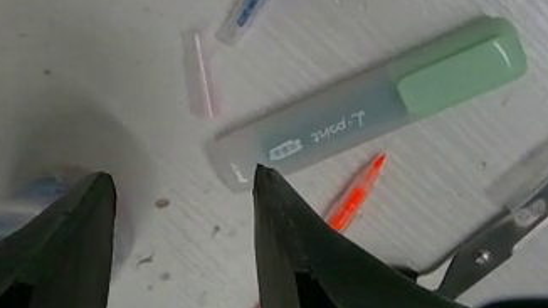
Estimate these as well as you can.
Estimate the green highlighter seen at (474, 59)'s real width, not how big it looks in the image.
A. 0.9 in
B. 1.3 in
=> A
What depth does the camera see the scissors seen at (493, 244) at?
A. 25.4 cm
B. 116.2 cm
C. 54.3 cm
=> A
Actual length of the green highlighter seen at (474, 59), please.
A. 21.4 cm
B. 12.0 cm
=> B
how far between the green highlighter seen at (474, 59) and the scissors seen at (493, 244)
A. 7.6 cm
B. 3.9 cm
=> A
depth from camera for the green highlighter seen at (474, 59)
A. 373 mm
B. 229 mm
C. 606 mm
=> B
